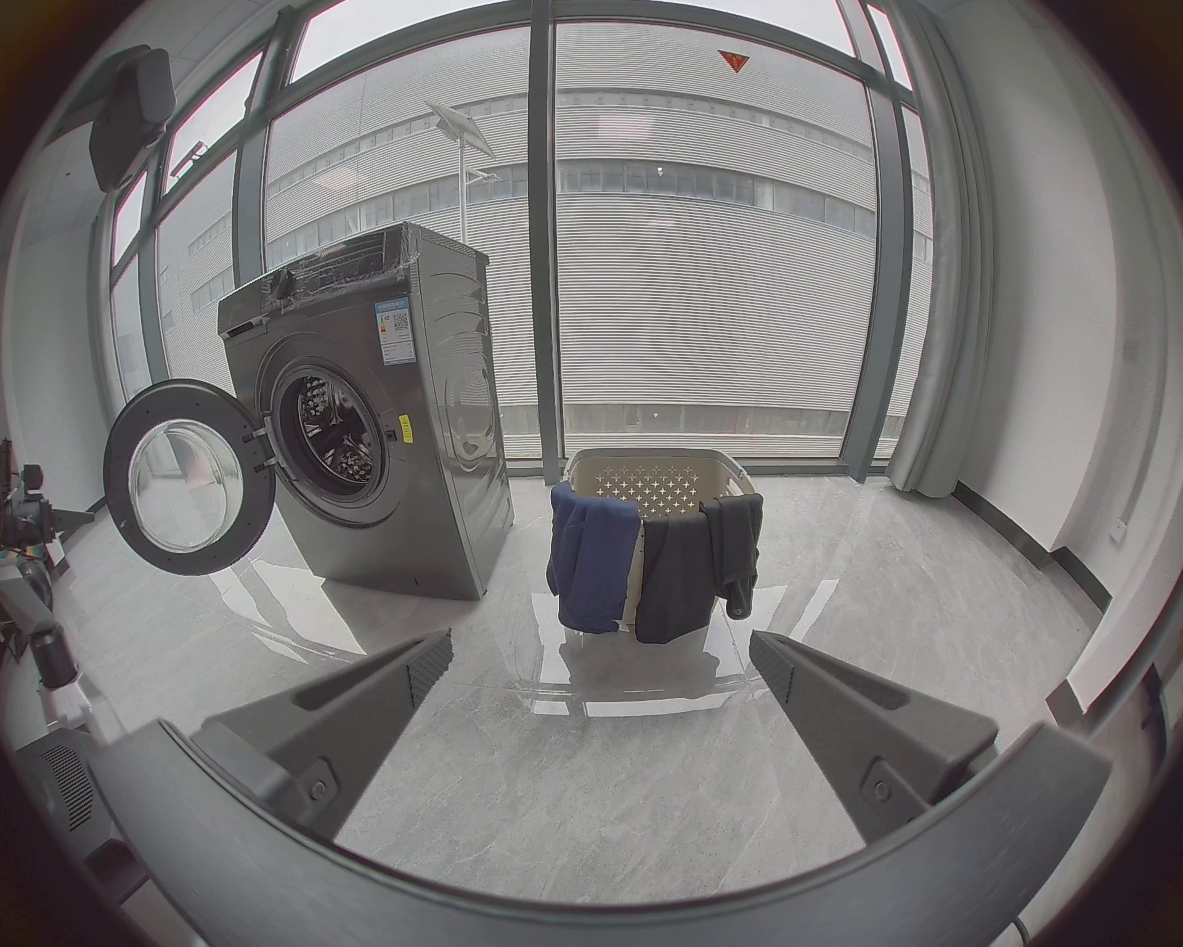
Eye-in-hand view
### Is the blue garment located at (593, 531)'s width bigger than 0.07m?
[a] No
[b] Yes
b

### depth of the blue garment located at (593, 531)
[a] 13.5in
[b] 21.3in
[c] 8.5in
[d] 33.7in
b

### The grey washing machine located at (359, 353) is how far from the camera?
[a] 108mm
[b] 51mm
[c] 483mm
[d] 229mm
c

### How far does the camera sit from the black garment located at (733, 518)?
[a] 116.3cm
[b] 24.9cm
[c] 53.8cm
c

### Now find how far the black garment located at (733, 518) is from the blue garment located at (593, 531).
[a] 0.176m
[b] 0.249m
b

